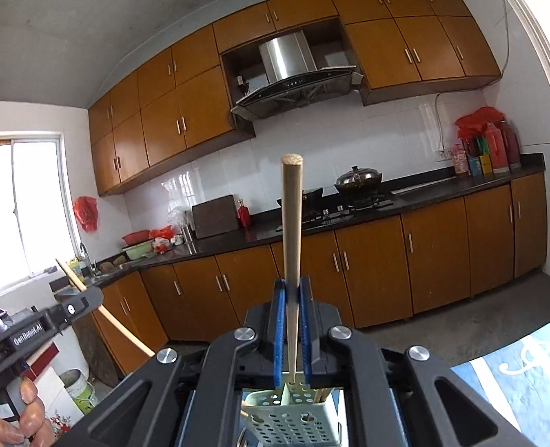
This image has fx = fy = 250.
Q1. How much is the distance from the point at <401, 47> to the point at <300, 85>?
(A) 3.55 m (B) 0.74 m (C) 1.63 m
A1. (B)

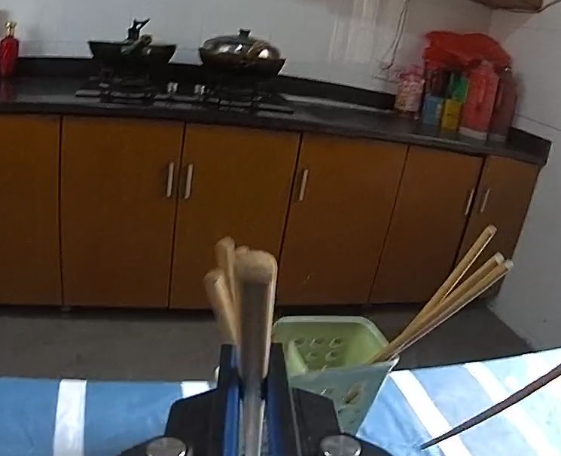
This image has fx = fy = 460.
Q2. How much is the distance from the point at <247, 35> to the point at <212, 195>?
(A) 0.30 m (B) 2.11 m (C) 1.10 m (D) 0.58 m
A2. (D)

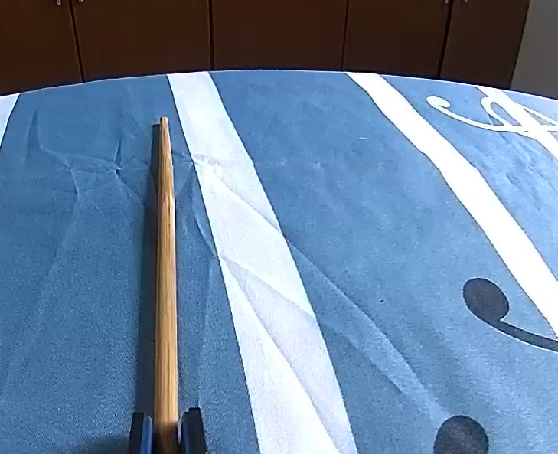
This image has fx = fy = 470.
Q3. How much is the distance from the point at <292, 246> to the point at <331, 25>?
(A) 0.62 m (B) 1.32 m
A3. (B)

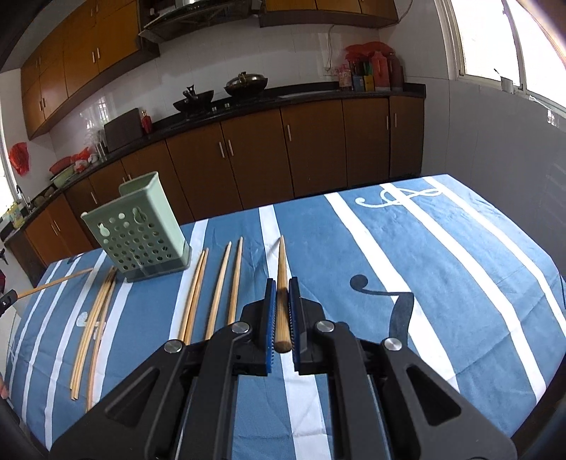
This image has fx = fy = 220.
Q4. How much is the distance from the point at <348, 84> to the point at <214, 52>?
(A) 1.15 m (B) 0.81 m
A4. (A)

